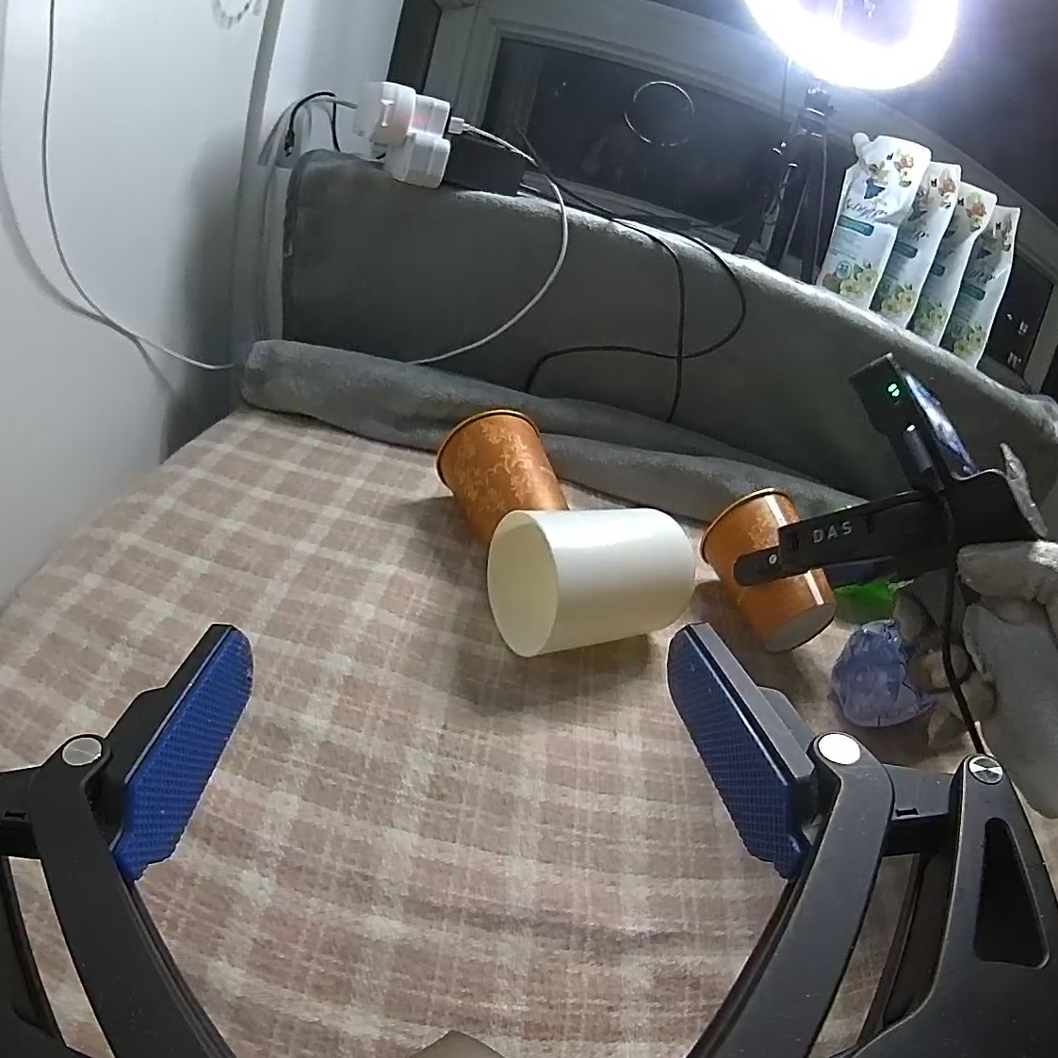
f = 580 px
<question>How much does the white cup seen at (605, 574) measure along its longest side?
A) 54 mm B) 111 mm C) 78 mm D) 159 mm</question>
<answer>B) 111 mm</answer>
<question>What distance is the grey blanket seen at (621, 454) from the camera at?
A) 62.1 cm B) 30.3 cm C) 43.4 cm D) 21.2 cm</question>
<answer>C) 43.4 cm</answer>
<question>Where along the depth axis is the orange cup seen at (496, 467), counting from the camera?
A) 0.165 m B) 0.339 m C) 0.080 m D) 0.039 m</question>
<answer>B) 0.339 m</answer>
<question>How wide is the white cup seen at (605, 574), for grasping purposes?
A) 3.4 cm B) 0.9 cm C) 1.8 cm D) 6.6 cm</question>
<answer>D) 6.6 cm</answer>
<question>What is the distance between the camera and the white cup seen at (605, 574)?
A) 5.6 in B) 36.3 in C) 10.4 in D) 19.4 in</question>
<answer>C) 10.4 in</answer>
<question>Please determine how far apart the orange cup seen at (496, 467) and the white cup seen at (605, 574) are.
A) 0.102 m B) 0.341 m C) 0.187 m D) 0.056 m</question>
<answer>A) 0.102 m</answer>
